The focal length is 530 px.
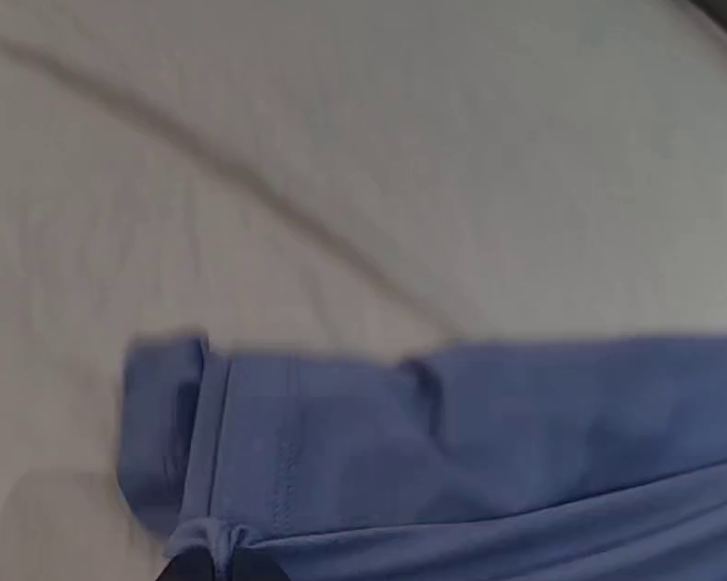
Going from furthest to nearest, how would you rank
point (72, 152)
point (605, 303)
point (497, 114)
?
point (497, 114), point (605, 303), point (72, 152)

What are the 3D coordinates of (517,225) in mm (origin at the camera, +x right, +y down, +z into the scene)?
(87, -36, 291)

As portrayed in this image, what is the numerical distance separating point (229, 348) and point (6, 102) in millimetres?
206

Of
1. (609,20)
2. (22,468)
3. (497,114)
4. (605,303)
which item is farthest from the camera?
(609,20)

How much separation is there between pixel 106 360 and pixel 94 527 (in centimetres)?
6.3

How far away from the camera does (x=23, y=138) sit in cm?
23.0

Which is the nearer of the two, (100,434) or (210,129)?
(100,434)

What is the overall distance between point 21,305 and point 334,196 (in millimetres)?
154

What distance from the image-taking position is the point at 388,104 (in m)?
0.326

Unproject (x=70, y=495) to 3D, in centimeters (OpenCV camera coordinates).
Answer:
(-9.5, 6.8, 14.6)

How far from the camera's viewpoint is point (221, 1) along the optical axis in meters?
0.364

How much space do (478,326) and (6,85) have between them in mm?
295

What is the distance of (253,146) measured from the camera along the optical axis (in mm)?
267

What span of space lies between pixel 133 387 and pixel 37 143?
0.504ft

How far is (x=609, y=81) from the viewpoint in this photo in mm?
484

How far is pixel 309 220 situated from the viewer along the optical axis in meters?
0.247

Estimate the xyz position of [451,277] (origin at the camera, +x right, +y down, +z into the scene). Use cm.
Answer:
(4.2, -0.6, 25.3)

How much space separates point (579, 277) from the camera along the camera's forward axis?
285 millimetres

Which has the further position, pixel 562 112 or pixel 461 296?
pixel 562 112

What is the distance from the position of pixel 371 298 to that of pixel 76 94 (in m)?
0.204

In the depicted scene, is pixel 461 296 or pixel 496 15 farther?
pixel 496 15

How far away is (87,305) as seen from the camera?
0.616ft

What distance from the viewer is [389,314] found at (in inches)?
9.00
